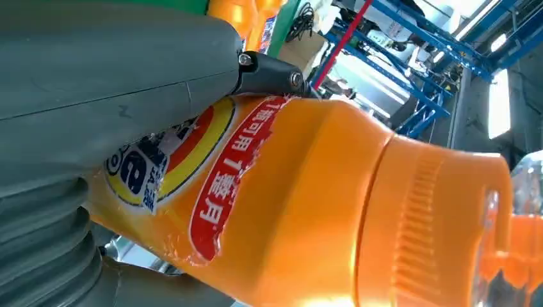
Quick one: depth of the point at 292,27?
Along the camera's viewing axis, the point at 292,27 is 859 mm out.
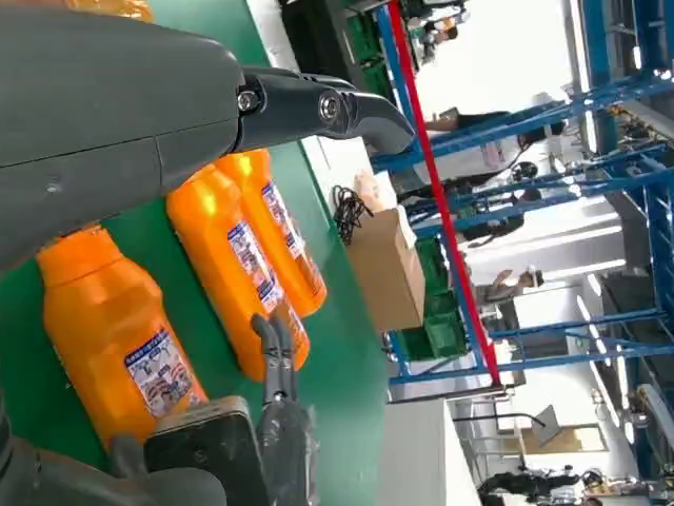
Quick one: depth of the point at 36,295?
Along the camera's viewing axis, the point at 36,295 is 305 mm out.
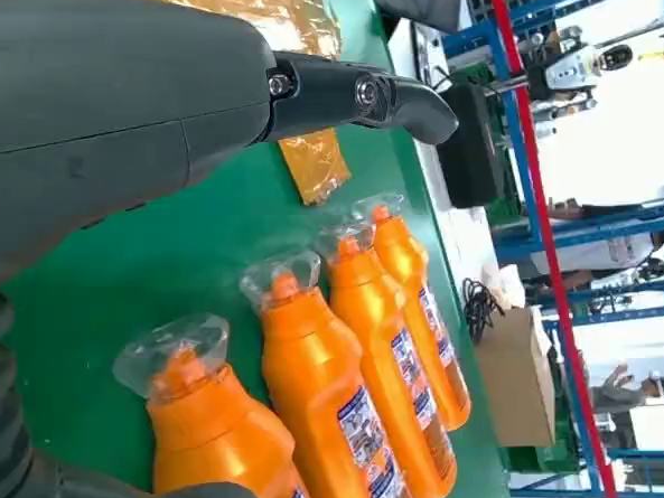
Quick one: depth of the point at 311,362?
Along the camera's viewing axis, the point at 311,362 is 345 mm out.
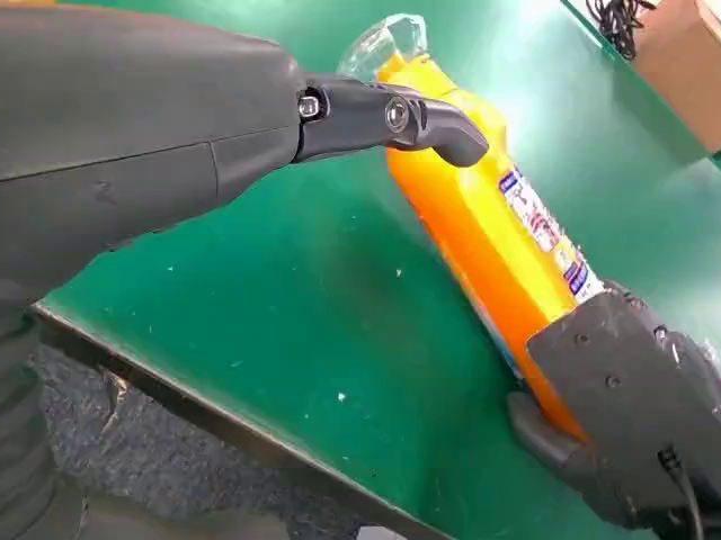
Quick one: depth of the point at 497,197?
Along the camera's viewing axis, the point at 497,197 is 265 mm out.
